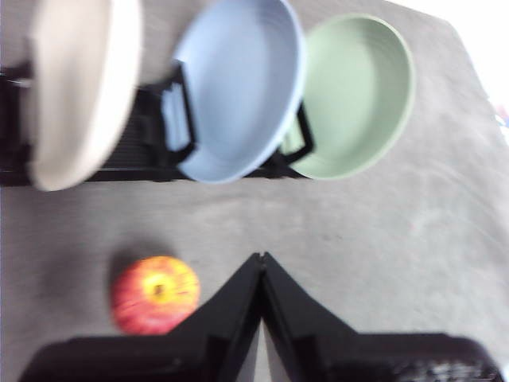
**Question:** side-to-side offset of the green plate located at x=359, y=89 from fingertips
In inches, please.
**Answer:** Right by 4.8 in

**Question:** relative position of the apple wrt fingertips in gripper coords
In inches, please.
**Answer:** Left by 3.5 in, then down by 4.6 in, then forward by 6.0 in

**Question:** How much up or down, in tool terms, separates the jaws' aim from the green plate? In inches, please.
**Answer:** Up by 1.3 in

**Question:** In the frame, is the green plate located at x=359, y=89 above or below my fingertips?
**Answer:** Above

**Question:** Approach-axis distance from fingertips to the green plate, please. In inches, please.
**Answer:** Around 14.0 in

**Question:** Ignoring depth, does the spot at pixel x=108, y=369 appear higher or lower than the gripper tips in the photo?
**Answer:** Lower

